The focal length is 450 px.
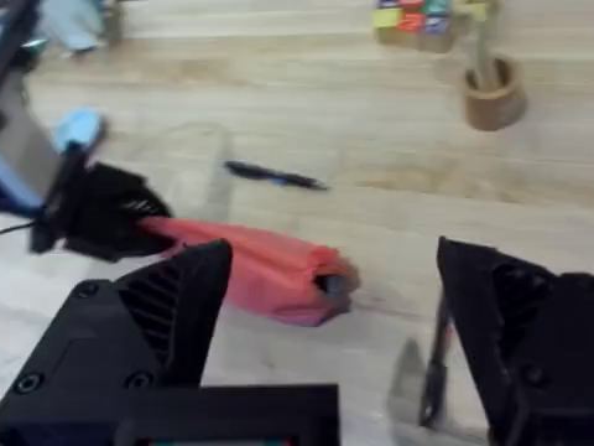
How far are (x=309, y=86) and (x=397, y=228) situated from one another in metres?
0.240

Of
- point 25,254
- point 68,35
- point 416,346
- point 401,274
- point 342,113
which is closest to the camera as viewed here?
point 416,346

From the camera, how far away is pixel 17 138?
0.371 m

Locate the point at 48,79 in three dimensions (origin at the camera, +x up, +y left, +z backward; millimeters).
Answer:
(248, 426, -813)

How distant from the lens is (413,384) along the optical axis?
41.0 centimetres

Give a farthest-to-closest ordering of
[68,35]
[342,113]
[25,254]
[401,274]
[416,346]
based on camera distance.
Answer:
1. [68,35]
2. [25,254]
3. [342,113]
4. [401,274]
5. [416,346]

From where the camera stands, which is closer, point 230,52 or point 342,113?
point 342,113

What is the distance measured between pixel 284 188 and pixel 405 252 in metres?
0.169

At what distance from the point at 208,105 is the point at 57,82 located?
0.328 m

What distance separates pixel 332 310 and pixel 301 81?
1.039 feet

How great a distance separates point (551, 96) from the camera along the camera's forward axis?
0.467m

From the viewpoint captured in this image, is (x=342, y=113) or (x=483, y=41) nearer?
(x=483, y=41)

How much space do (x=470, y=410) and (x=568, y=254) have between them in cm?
16.8

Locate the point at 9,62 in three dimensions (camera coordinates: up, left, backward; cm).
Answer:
(11.7, 20.9, -34.5)

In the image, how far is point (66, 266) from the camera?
626 millimetres

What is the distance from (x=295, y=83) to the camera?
60.6 cm

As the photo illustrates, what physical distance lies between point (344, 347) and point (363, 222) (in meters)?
0.134

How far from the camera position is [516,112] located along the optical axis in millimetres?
460

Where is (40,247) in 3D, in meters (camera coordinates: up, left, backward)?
(-0.022, 0.234, -0.435)

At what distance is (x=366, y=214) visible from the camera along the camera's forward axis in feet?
1.617

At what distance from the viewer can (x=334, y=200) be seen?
51.5cm

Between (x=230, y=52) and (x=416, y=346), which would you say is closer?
(x=416, y=346)

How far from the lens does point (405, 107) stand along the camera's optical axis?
0.529 m
